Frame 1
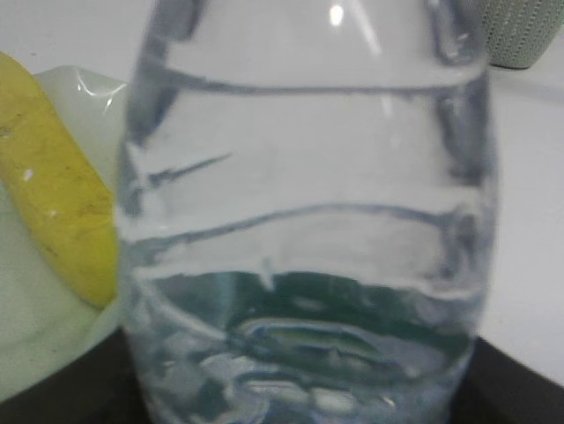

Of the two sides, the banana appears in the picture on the left.
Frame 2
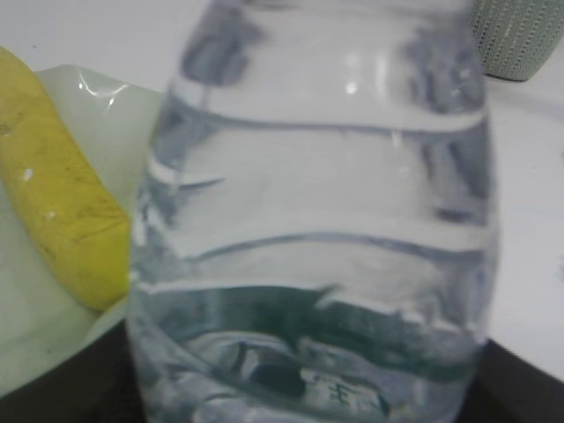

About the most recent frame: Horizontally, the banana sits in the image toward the left.
